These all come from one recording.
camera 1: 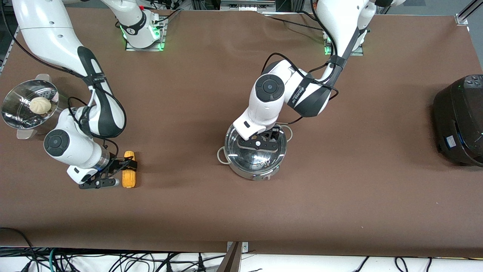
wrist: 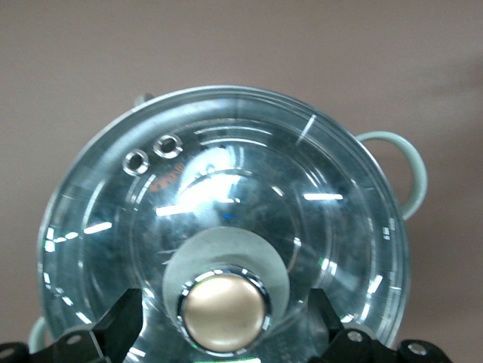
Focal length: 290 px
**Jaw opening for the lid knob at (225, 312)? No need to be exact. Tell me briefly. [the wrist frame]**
Something like 4 cm.

